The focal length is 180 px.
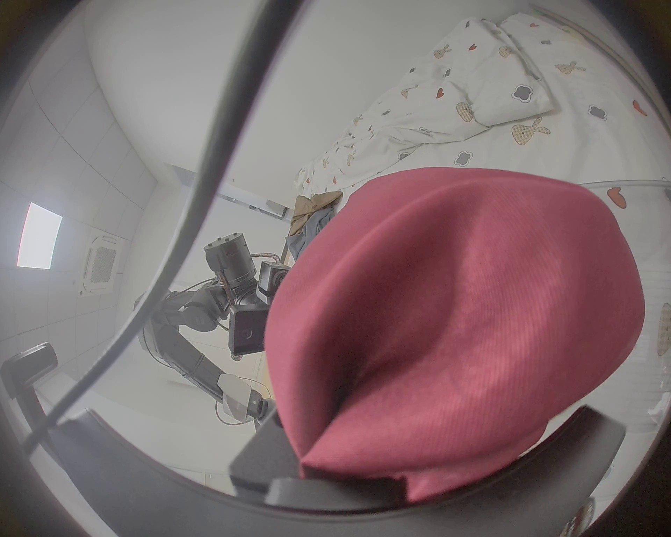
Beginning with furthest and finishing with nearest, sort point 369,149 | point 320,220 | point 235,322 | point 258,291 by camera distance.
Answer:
1. point 320,220
2. point 369,149
3. point 258,291
4. point 235,322

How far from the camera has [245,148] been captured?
54.76 inches

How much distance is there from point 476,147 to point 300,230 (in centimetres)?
80.9

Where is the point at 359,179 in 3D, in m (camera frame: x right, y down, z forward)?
(0.113, -0.409, 0.768)

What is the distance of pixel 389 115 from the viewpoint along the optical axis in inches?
23.18

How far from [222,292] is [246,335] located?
0.104 m

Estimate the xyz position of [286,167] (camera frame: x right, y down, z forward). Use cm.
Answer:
(-47.4, -99.2, 159.1)

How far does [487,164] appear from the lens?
0.874 feet

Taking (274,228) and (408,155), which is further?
(274,228)

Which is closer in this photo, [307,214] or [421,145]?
[421,145]

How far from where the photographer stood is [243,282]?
0.228 m

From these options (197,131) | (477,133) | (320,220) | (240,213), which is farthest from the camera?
(240,213)

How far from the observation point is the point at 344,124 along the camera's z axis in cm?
98.8

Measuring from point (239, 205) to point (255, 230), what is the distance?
633mm

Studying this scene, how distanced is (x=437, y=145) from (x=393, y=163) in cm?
18.4

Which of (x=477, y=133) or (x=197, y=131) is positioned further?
(x=197, y=131)

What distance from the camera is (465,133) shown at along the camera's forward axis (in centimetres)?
29.8

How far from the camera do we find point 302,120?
39.78 inches

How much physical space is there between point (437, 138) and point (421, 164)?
88 mm

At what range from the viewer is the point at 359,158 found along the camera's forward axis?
69.3 cm

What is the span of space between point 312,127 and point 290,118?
167mm

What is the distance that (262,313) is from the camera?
17.4cm

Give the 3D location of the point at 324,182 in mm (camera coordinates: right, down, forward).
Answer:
(-67, -580, 1140)
